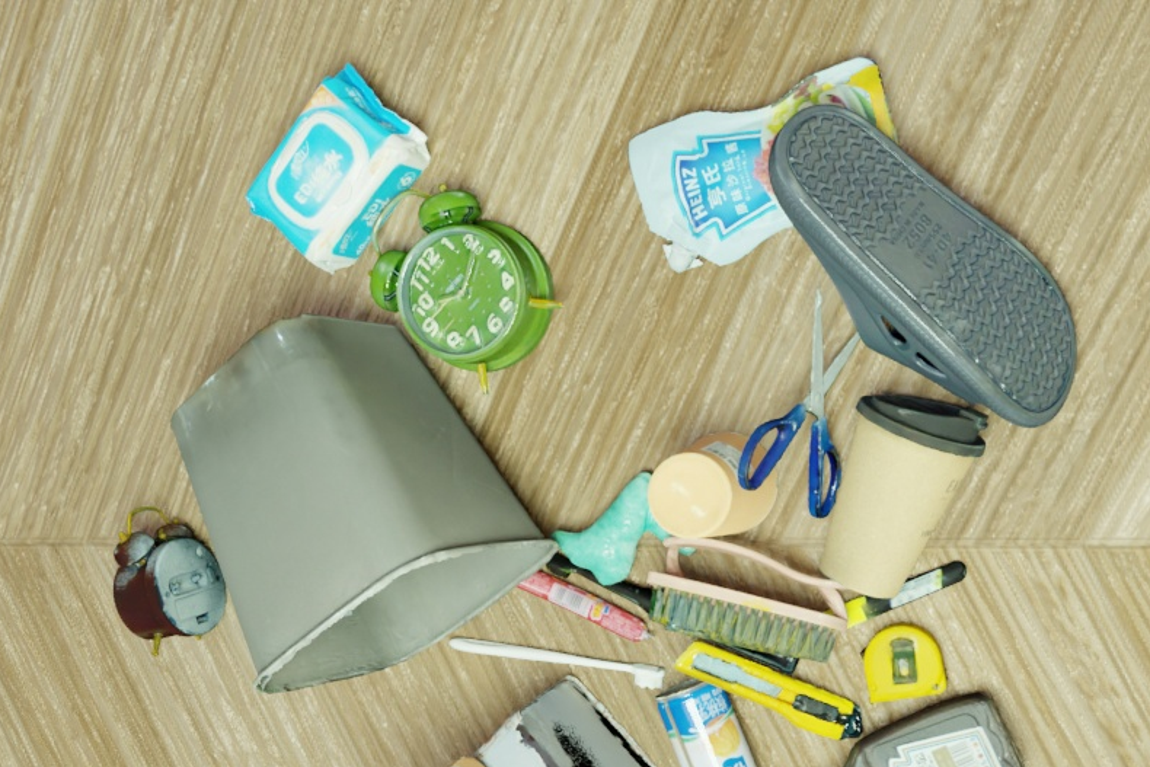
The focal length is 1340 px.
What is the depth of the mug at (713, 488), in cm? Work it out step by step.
Opposite edges: (647, 489), (777, 488)
Actual size parallel to the image plane ~ 9.2 cm
Size in the image = sqrt((777 - 647)**2 + (489 - 488)**2) = 130 px
Depth = focal length * actual size / size in the image = 1340 * 9.2 / 130 = 94.8 cm
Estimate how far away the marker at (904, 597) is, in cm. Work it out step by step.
Opposite edges: (846, 614), (966, 565)
Actual size parallel to the image plane ~ 9.5 cm
Size in the image = sqrt((966 - 846)**2 + (614 - 565)**2) = 130 px
Depth = focal length * actual size / size in the image = 1340 * 9.5 / 130 = 97.9 cm
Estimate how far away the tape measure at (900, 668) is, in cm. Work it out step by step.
Opposite edges: (862, 662), (944, 662)
Actual size parallel to the image plane ~ 6.0 cm
Size in the image = 944 - 862 = 82 px
Depth = focal length * actual size / size in the image = 1340 * 6.0 / 82 = 98.0 cm
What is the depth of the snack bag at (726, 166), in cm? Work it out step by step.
Opposite edges: (642, 212), (894, 126)
Actual size parallel to the image plane ~ 19.1 cm
Size in the image = sqrt((894 - 642)**2 + (212 - 126)**2) = 266 px
Depth = focal length * actual size / size in the image = 1340 * 19.1 / 266 = 96.2 cm
